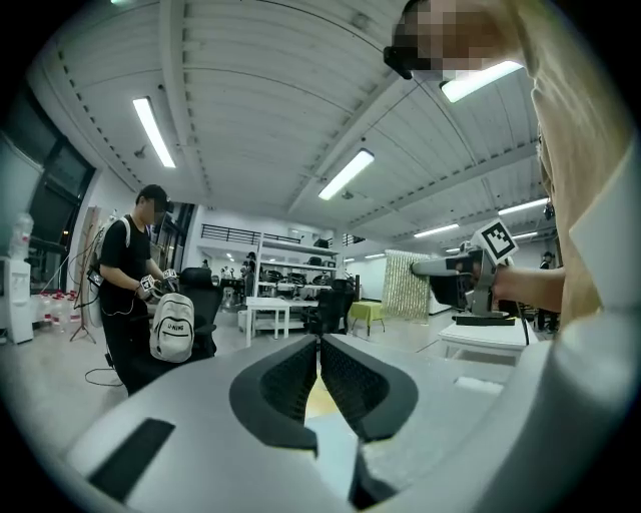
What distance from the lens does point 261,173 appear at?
2.552 meters

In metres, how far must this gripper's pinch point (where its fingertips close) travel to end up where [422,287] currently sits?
0.240

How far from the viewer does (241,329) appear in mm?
2783

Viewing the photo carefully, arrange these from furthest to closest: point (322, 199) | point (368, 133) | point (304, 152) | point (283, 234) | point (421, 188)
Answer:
point (283, 234), point (322, 199), point (421, 188), point (304, 152), point (368, 133)

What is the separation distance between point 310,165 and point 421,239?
483.8cm

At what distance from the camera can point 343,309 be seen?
2.085m

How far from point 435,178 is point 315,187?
235.2 cm

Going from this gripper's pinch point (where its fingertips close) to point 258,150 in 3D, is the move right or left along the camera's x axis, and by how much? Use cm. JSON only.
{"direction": "left", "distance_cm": 99.5}

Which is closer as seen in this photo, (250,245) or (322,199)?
(322,199)

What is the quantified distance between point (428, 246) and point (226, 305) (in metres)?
7.537

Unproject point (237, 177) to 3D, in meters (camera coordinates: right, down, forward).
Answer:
(-1.678, -1.593, 2.604)

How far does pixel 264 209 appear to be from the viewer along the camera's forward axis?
367.3 centimetres

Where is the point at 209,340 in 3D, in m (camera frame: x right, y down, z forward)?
(-0.789, 0.585, 0.846)

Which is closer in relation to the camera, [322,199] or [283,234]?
[322,199]

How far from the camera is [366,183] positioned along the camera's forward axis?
2735mm

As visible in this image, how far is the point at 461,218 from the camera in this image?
3.406 m

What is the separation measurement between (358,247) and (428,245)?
2.765 m

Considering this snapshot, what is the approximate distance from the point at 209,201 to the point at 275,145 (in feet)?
7.750

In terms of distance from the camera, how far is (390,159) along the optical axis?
2.050 m

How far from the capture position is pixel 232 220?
5.763m

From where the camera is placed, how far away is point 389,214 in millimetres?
3703

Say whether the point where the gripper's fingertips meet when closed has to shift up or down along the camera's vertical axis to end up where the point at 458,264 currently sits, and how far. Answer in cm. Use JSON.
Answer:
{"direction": "up", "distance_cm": 4.2}

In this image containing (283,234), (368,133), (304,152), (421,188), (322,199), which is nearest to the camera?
(368,133)

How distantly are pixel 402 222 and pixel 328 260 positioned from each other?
2470mm

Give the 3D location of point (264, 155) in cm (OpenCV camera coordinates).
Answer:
(-92.1, -164.9, 210.4)

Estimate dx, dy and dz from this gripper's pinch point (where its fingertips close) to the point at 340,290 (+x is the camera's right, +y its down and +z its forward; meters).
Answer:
(0.247, 0.406, 1.967)
